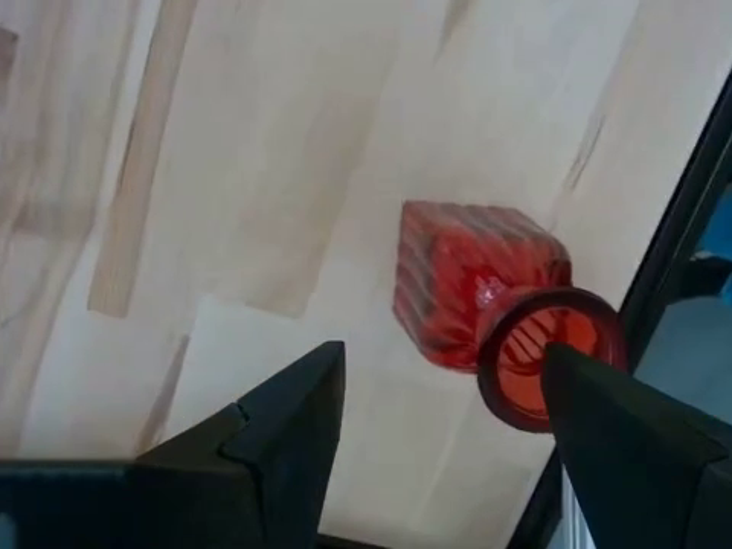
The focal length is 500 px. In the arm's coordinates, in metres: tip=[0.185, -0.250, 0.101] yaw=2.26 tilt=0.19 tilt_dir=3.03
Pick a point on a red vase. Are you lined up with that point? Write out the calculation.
Red vase: pixel (505, 319)
Where the gripper would land: (406, 286)
Error right in the image ≈ 0.014 m
Error up in the image ≈ 0.008 m (measured in the arm's xy plane; from this camera angle, the point appears below the landing spot)
Image right, in the arm's axes = (cos(yaw), sin(yaw)) = (cos(2.26), sin(2.26)) = (-0.636, 0.772)
Image up, in the arm's axes = (-sin(yaw), cos(yaw)) = (-0.772, -0.636)
Move = error right × image right + error up × image up = 0.014 × (-0.636, 0.772) + 0.008 × (-0.772, -0.636) = (-0.015, 0.006) m
Target = tip + move = (0.185, -0.250) + (-0.015, 0.006) = (0.170, -0.244) m
Distance to move = √((-0.015)² + 0.006²) = 0.016 m
Lined up (within 0.02 m)? 0.016 < 0.02, so yes
